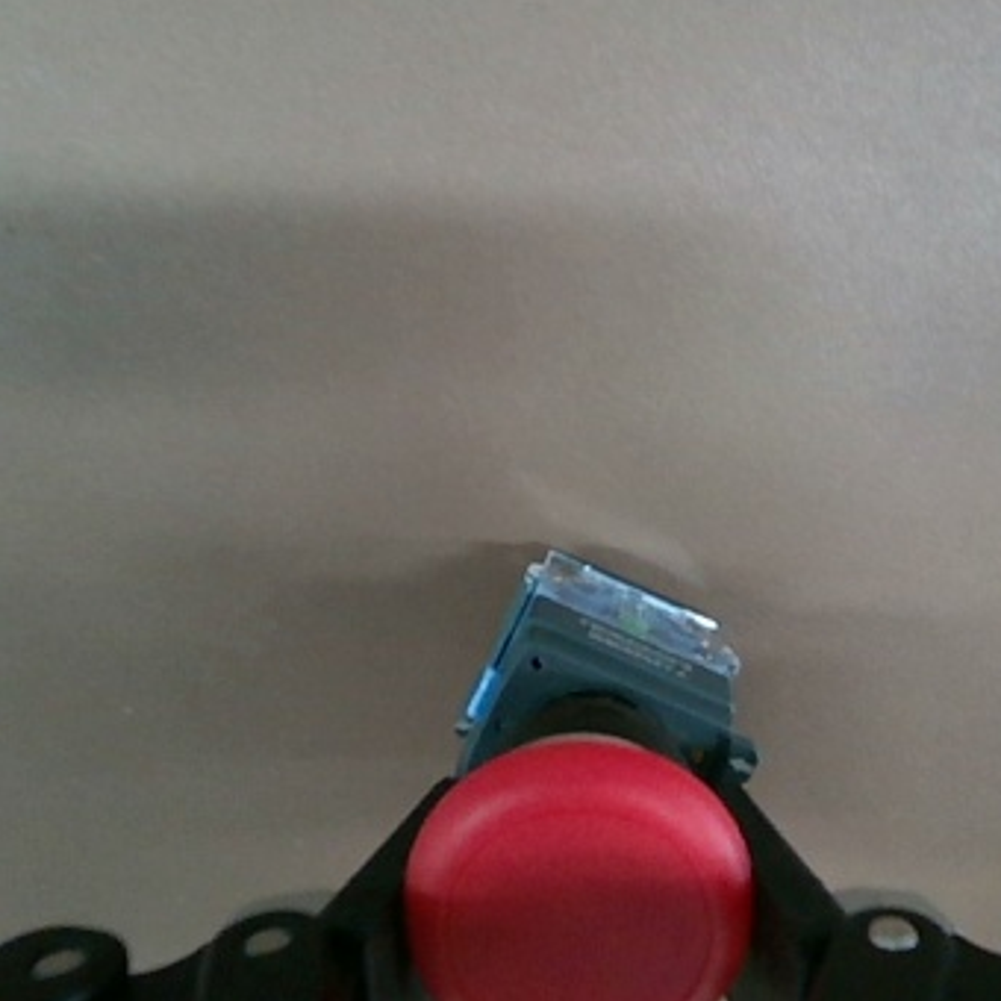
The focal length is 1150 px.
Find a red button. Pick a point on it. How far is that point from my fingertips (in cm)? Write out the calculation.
Where the fingertips would meet: pixel (594, 838), depth ≈ 16.4 cm
Red button: pixel (581, 887), depth ≈ 12.8 cm
Ahead = object depth - fingertip depth = 12.8 - 16.4 = -3.6 cm
Right of the fingertips ≈ 0.1 cm
Down from the fingertips ≈ -0.8 cm
Distance = √(ahead² + right² + down²) = √((-3.6)² + 0.1² + (-0.8)²) = 3.7 cm
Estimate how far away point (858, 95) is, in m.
0.19
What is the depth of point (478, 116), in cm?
18.9
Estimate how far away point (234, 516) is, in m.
0.20
